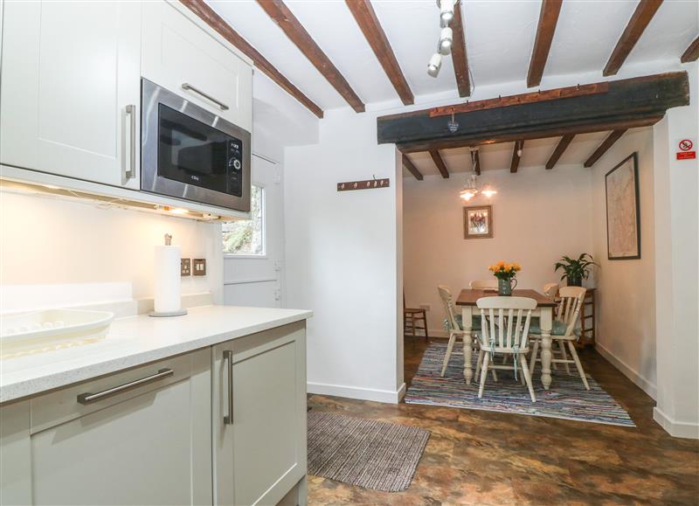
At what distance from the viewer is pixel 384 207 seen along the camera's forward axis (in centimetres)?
319

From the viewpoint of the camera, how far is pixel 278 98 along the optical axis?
109 inches

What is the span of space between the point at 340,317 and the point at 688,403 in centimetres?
253

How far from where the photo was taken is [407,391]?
3410mm

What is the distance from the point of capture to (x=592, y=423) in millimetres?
2689

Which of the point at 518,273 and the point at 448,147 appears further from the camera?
the point at 518,273

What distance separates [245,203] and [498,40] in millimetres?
1838

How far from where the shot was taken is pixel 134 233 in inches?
67.2

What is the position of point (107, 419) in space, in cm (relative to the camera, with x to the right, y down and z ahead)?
(-63, 43, 96)

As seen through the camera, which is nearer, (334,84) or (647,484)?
(647,484)

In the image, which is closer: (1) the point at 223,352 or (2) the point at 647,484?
(1) the point at 223,352

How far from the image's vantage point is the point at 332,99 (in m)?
3.13

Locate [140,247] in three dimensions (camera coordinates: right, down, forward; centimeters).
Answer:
(-97, -2, 173)

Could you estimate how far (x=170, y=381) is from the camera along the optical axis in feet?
3.74

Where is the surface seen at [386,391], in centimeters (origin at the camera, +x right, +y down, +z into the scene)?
(32, 118, 318)

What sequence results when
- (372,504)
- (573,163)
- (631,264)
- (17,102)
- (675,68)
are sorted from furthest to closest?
(573,163) → (631,264) → (675,68) → (372,504) → (17,102)

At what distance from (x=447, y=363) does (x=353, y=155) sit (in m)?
2.48

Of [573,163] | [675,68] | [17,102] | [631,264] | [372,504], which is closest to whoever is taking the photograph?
[17,102]

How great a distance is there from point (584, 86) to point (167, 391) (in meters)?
3.12

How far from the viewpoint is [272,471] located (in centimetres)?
156

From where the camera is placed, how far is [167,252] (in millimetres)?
1676

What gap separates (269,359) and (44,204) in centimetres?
102

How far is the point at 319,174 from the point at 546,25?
2.02 meters
